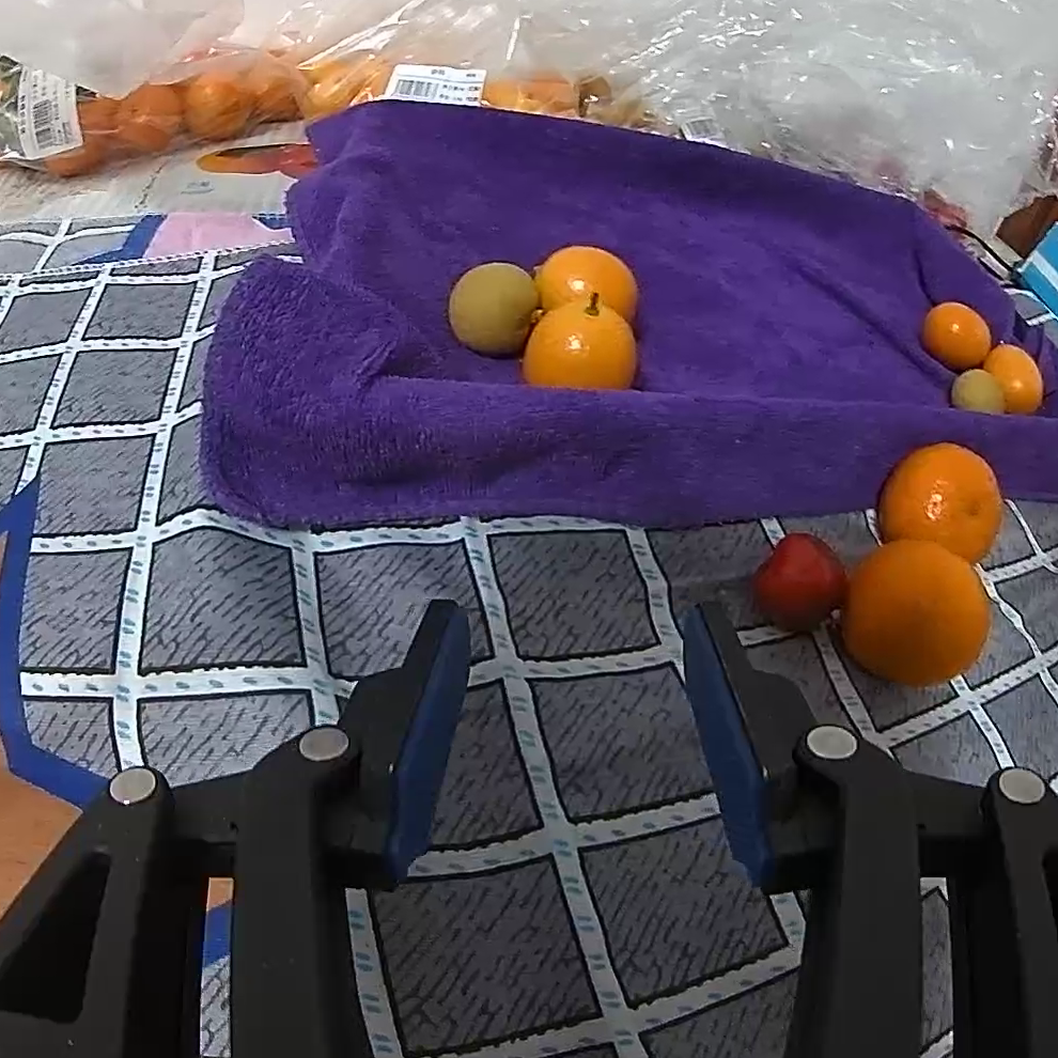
> Which of the small red fruit @ [803, 580] or the yellow-green fruit @ [494, 300] would a right-to-left scan of the image pass over first? Answer in JSON.
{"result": "the small red fruit"}
> If a horizontal line swept up the image from its bottom edge, which would it touch first, the yellow-green fruit @ [494, 300] or the small red fruit @ [803, 580]? Answer in JSON.
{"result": "the small red fruit"}
> If the small red fruit @ [803, 580] drifted to the right in the image, would it gain clearance from the yellow-green fruit @ [494, 300]? Answer in JSON.
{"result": "yes"}
